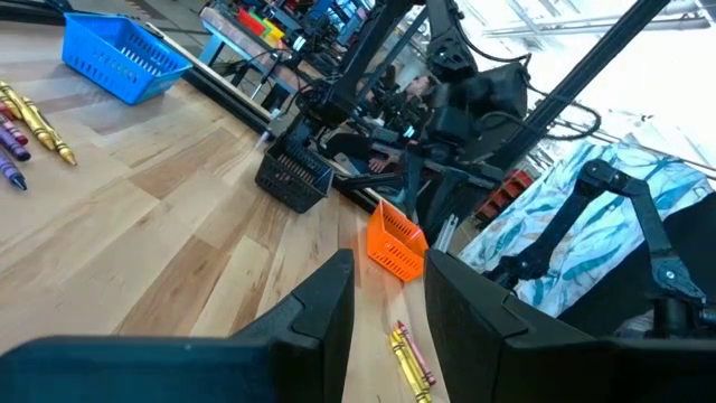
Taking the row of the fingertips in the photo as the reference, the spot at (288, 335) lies below it.
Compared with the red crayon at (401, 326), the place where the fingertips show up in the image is higher.
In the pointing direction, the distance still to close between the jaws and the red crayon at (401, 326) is 12 inches.
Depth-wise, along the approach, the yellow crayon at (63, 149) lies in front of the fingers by 9 inches.
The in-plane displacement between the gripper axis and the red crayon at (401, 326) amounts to 2 inches right and 10 inches down.
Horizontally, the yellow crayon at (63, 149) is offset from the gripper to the left.
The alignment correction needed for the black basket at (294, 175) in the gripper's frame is 4 inches left and 3 inches down.
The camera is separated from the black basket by 21 inches.
